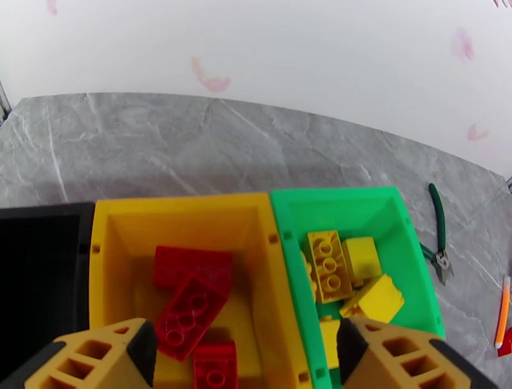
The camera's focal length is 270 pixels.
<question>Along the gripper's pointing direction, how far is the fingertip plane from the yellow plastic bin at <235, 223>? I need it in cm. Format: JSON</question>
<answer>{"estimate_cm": 10.8}</answer>
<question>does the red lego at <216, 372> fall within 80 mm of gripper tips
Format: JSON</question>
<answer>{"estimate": false}</answer>
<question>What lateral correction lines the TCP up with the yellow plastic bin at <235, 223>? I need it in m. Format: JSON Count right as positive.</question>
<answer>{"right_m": -0.011}</answer>
